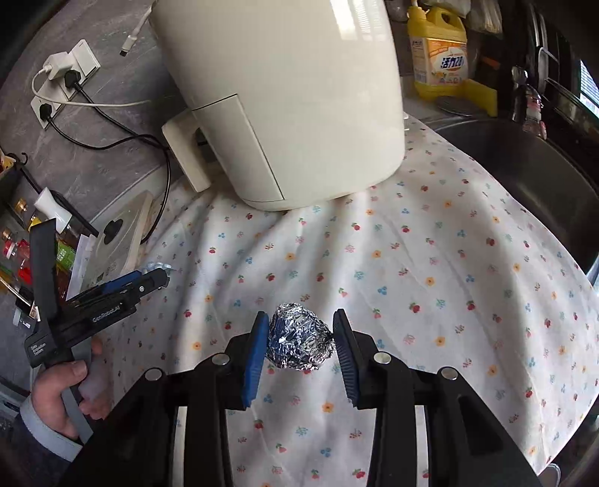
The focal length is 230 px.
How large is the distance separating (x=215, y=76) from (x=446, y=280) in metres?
0.23

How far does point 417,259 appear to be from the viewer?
0.554 ft

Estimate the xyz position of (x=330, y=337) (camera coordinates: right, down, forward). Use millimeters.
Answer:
(17, 43, 117)

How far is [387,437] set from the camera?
0.131 ft

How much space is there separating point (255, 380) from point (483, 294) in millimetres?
165

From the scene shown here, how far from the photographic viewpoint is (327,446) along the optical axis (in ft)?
0.37

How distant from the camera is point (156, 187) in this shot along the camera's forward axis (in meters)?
0.37

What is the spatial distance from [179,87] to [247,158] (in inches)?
3.76

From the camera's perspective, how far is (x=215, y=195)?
28.6 cm

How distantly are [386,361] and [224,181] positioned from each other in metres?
0.30

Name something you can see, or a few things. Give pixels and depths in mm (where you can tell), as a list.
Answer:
- flowered cloth [430,284]: 155 mm
- yellow detergent bottle [438,53]
- crumpled foil ball [300,338]: 110 mm
- blister pack [157,266]
- dark sink [531,180]

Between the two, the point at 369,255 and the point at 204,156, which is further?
the point at 204,156

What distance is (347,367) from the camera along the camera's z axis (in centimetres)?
8.2

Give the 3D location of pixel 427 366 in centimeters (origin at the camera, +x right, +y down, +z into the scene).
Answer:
(8.6, 7.3, 12.4)

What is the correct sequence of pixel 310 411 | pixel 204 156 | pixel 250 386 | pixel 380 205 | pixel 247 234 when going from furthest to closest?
pixel 204 156, pixel 247 234, pixel 380 205, pixel 310 411, pixel 250 386

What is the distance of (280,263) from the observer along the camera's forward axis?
206 mm

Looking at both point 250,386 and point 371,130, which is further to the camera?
point 371,130

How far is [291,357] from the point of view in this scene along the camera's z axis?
10.6 centimetres
